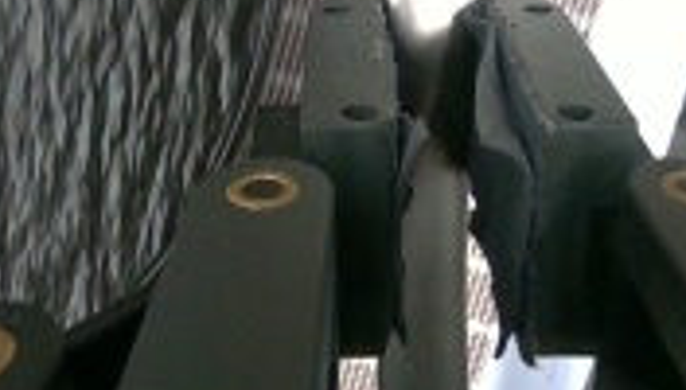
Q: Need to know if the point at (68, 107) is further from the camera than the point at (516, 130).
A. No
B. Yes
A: B.
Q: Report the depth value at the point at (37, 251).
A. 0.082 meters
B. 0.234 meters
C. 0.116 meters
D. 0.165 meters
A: D.
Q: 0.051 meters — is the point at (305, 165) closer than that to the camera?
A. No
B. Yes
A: A.
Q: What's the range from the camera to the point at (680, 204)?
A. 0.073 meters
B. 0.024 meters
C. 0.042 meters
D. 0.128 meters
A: A.
